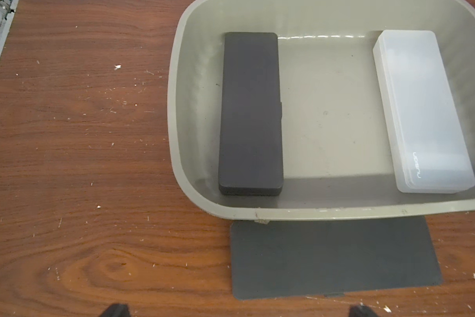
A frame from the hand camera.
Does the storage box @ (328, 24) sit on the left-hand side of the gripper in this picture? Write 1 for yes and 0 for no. 0
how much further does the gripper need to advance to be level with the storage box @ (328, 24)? Approximately 32.2 centimetres.
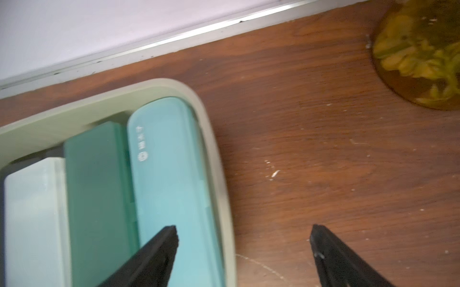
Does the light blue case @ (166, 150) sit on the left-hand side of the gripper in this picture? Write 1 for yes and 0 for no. 1
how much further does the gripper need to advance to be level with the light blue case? Approximately 9.4 centimetres.
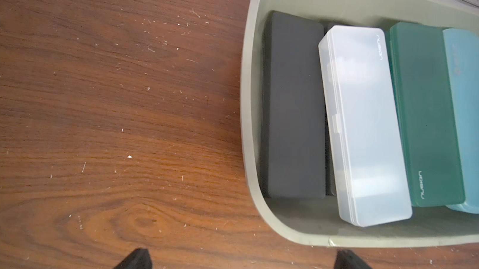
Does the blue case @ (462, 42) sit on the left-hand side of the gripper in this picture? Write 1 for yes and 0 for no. 0
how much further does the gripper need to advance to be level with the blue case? Approximately 23.1 centimetres.
